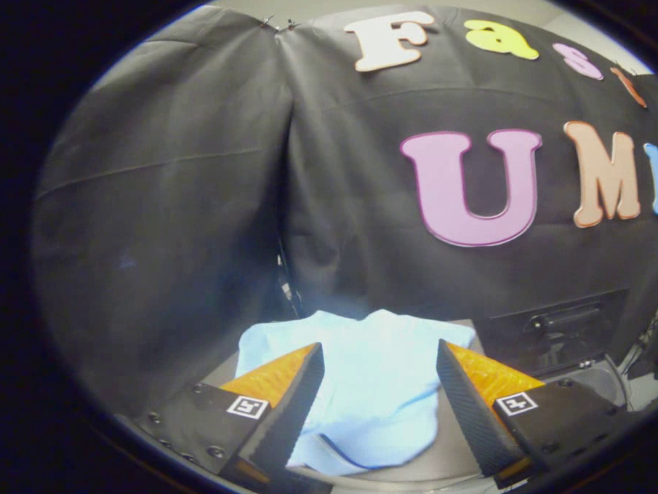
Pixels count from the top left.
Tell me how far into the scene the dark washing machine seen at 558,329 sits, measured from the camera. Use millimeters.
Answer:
roughly 243 mm
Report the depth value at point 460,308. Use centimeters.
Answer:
roughly 51.1 cm
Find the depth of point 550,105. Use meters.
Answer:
roughly 0.262 m
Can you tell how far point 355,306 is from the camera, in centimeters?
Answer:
roughly 57.1 cm
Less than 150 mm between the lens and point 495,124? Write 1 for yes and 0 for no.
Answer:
0
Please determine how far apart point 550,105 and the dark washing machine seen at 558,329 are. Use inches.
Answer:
roughly 22.5 in
